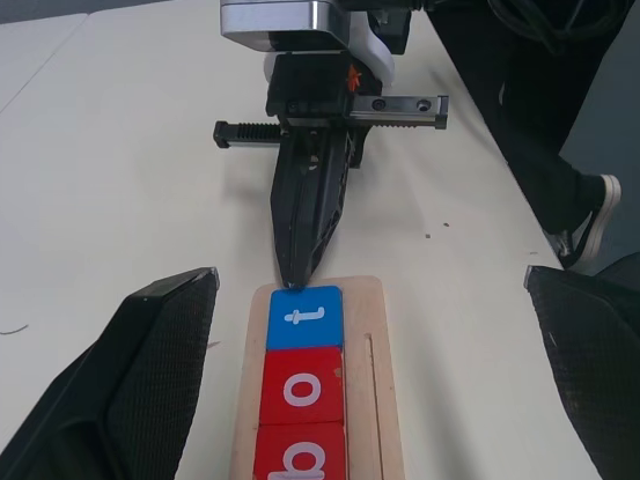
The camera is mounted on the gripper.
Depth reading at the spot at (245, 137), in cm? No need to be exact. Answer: Approximately 25 centimeters.
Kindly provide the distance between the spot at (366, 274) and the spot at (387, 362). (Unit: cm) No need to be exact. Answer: The distance is about 5 centimeters.
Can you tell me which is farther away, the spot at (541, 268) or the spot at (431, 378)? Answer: It's the spot at (431, 378).
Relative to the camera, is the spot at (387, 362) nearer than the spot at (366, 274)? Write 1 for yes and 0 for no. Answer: 1
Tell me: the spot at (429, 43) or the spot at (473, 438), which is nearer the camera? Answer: The spot at (473, 438) is closer to the camera.
